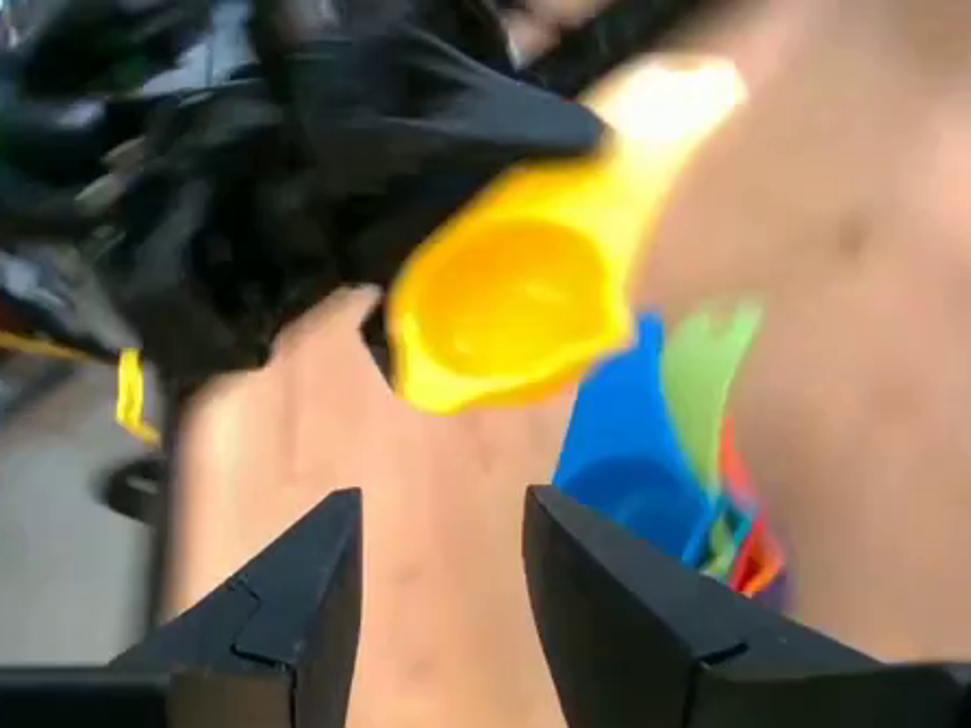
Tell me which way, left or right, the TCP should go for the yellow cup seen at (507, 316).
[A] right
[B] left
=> A
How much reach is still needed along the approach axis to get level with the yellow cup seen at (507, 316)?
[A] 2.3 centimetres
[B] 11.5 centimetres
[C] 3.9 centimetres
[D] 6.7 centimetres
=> D
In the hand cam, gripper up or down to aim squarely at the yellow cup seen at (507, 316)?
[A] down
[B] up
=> B
